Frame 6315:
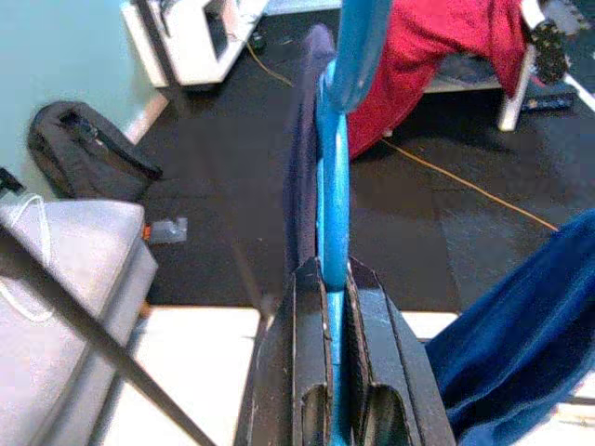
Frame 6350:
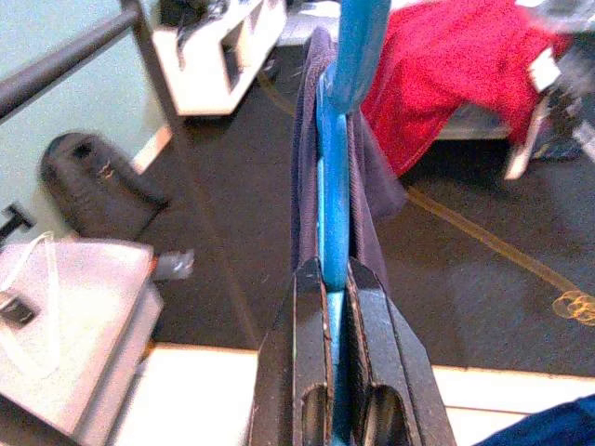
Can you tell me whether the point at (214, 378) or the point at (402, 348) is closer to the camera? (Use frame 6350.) The point at (402, 348).
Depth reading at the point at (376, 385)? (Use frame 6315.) 6.7 centimeters.
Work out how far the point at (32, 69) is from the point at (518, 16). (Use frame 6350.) 133.8 centimeters.
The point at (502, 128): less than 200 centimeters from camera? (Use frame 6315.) Yes.
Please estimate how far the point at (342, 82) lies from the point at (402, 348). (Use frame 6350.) 5.3 centimeters.
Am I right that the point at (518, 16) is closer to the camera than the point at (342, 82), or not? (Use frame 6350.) No.
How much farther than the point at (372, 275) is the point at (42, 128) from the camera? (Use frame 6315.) 102.1 centimeters.
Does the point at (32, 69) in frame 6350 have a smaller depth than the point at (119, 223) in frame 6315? Yes.
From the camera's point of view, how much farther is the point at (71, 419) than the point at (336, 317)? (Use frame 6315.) 56.8 centimeters.
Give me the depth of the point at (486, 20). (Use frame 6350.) 119.1 centimeters.
